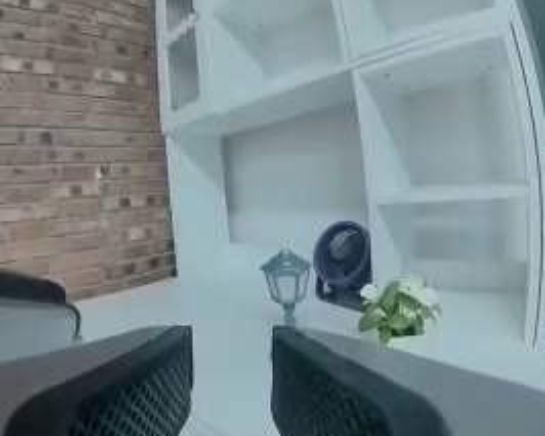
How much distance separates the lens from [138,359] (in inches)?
3.28

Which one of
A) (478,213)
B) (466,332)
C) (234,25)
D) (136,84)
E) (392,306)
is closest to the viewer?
(392,306)

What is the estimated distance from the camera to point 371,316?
44.8cm

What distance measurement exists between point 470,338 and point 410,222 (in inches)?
11.96

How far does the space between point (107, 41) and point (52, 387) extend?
1.248 metres

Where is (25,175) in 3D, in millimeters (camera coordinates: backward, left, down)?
(-768, 756, -116)

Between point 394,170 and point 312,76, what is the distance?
270mm

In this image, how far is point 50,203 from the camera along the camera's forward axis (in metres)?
0.835

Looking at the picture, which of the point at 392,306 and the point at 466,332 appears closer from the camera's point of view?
the point at 392,306

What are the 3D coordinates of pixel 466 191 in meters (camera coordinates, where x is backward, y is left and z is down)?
(-0.472, -0.316, -0.037)

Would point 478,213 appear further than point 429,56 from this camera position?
Yes

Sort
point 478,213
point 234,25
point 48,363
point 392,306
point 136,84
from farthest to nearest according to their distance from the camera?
point 136,84, point 234,25, point 478,213, point 392,306, point 48,363

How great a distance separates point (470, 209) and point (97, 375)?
841mm

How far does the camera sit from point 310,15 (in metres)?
0.843

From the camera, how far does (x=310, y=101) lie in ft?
2.558

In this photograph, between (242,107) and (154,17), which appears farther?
(154,17)

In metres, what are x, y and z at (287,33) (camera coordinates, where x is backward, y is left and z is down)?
(-0.906, -0.063, -0.597)

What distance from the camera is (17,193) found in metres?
0.754

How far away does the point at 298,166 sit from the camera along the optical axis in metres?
1.032

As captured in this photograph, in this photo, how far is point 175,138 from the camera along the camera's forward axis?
1.034 metres

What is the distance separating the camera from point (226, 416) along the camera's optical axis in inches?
15.11

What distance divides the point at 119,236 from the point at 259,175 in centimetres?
55.9

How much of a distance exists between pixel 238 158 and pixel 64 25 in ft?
2.704
